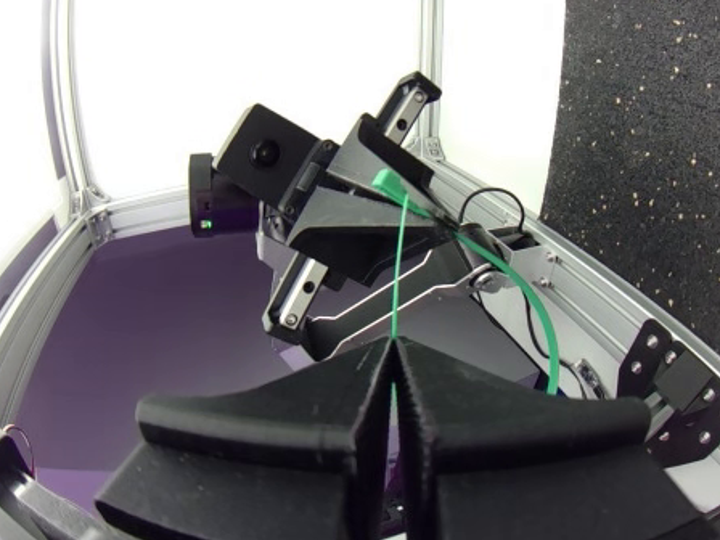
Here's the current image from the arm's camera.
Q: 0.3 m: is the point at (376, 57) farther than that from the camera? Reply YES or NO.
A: YES
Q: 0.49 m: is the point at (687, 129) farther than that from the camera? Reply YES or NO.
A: NO
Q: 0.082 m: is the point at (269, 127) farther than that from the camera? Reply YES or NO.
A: YES
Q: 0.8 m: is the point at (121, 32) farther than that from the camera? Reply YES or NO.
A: NO
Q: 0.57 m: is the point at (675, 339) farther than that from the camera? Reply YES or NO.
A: NO
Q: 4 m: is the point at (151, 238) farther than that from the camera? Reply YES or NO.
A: NO
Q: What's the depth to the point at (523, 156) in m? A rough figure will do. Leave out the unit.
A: 0.49
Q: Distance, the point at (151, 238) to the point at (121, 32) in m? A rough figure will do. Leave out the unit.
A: 2.23
